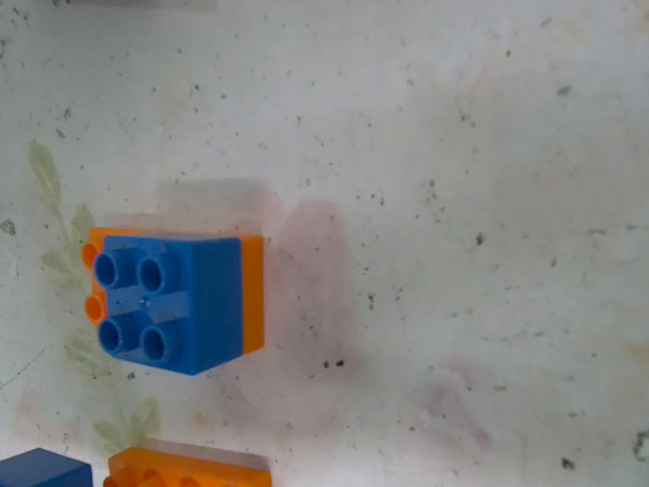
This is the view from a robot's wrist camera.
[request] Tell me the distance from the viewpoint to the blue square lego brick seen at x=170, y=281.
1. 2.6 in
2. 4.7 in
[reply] 2
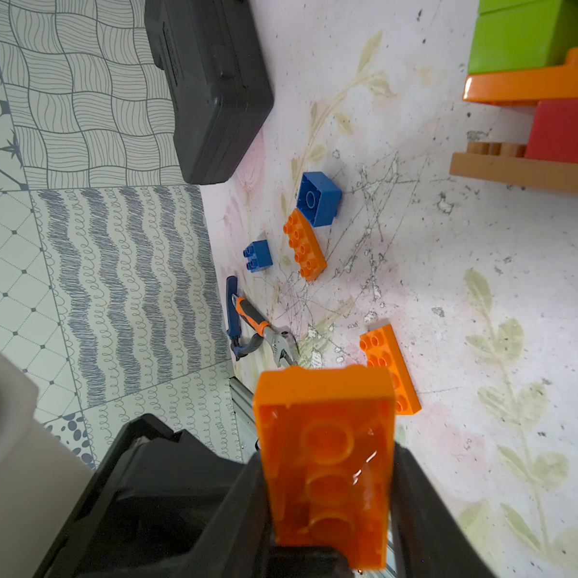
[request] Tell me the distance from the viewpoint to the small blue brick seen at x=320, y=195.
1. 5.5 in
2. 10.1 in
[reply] 2
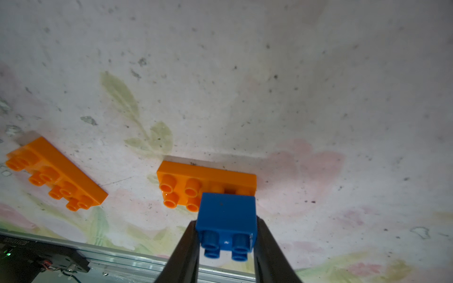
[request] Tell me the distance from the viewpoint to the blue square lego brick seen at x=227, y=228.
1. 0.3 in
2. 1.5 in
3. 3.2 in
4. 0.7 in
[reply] 3
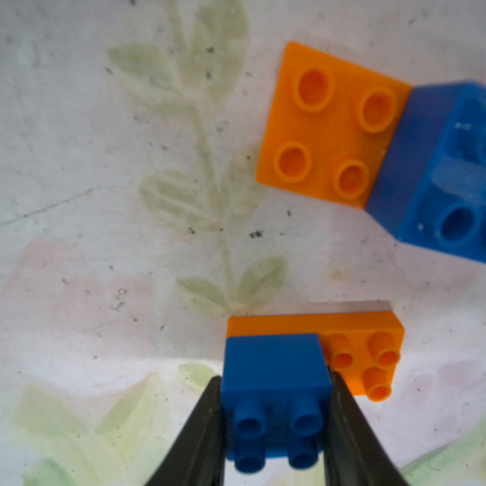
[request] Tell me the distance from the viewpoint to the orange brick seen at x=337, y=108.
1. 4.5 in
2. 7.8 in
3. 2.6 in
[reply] 3
